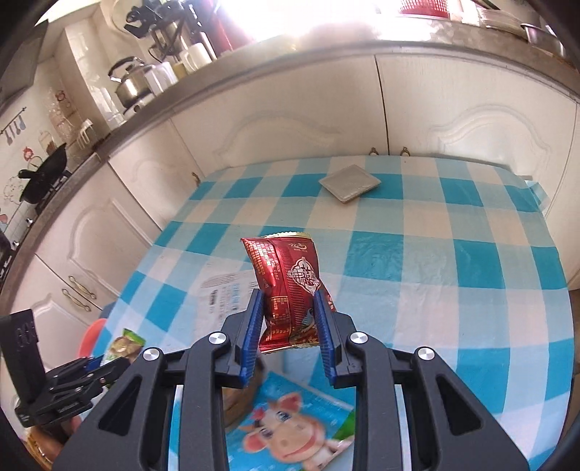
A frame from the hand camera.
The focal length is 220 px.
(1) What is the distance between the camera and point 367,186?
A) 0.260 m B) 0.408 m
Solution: A) 0.260 m
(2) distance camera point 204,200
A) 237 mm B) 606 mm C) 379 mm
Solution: C) 379 mm
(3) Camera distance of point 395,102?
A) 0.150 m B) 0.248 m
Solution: B) 0.248 m
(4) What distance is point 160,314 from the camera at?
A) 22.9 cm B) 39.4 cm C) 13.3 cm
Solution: A) 22.9 cm
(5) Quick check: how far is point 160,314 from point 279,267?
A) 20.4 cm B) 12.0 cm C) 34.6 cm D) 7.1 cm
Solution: A) 20.4 cm
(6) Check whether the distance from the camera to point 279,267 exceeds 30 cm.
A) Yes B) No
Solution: B) No
